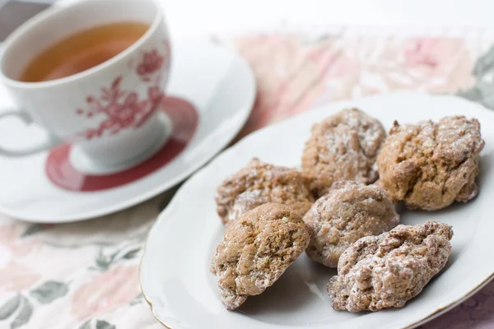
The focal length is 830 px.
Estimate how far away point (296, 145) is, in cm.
42.0
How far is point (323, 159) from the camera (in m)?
0.377
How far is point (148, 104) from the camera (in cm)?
45.7
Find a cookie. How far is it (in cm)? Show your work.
Pixel: (390, 267)
Endpoints: (331, 297), (451, 233)
Size in the image = sqrt((451 - 331)^2 + (297 - 233)^2) = 136 px
Real size: about 5.2 cm
Depth = focal length * real size / size in the image = 830 * 5.2 / 136 = 31.7 cm
